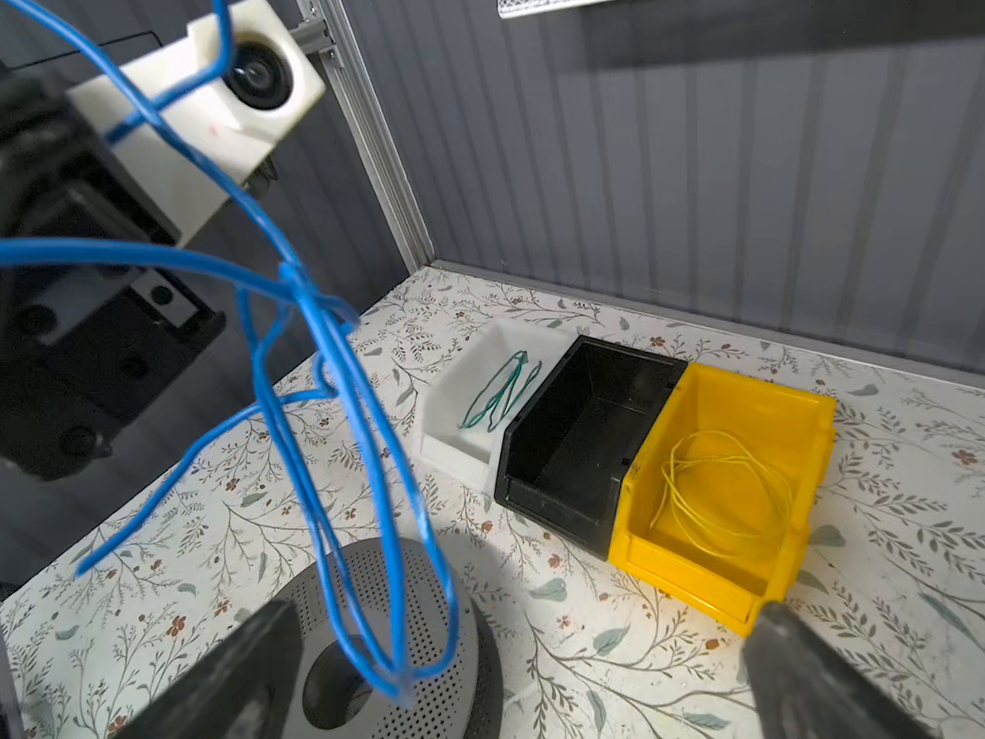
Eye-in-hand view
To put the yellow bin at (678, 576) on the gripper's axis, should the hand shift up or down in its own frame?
down
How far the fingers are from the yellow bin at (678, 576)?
approx. 299 millimeters
